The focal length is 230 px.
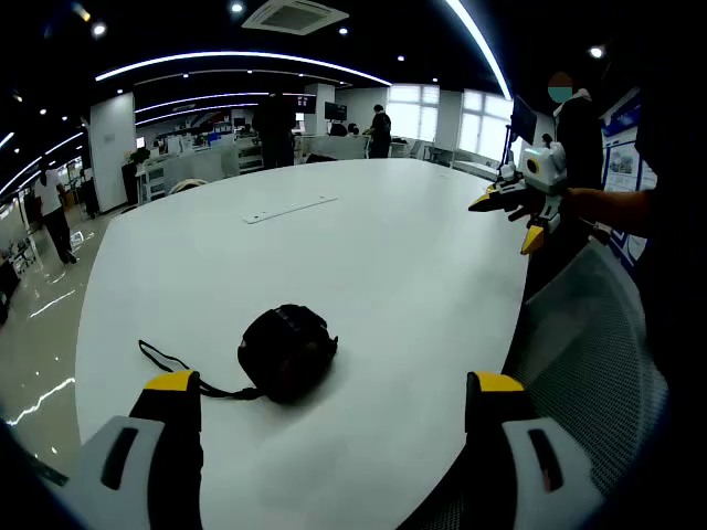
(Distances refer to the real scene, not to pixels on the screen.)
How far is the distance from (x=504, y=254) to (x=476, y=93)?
228.53 inches

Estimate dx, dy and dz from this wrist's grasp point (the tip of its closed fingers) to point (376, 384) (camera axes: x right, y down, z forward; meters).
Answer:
(0.030, 0.063, 0.110)

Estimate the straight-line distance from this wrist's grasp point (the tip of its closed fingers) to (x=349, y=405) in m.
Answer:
0.117

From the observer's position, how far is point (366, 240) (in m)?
0.490

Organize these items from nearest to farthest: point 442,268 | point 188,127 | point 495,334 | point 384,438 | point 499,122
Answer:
point 384,438 < point 495,334 < point 442,268 < point 499,122 < point 188,127

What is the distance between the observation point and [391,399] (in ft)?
0.694

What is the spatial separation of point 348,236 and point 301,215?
0.539 ft

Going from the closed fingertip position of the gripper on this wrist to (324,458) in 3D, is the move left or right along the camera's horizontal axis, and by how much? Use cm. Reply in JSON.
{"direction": "left", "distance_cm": 2.1}

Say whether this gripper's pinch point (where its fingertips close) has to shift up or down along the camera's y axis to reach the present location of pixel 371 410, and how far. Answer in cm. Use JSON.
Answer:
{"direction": "down", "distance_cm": 8.0}

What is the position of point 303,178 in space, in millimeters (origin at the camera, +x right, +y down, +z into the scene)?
(-176, -394, 935)

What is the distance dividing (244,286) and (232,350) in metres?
0.122

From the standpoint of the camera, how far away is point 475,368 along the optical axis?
23.9 cm

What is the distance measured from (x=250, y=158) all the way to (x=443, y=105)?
468.3cm

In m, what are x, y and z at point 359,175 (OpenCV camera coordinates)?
(0.072, -0.453, 1.044)

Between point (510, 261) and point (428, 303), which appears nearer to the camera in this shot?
point (428, 303)

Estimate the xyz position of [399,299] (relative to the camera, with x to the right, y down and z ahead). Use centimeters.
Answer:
(8.2, 4.4, 34.0)

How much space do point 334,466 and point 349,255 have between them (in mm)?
347

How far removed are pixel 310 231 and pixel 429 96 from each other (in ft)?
20.552

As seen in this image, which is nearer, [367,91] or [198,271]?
[198,271]

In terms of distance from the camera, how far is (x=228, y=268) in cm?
37.7

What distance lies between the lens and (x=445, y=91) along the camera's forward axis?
4.093 meters

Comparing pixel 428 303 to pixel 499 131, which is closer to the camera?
pixel 428 303

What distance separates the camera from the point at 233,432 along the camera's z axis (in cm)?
16.4

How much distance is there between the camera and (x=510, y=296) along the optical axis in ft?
1.161

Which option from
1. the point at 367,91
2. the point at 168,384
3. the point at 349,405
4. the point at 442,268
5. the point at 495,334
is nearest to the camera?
the point at 168,384

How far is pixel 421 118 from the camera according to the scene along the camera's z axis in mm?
4807

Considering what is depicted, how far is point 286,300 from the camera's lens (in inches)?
12.78
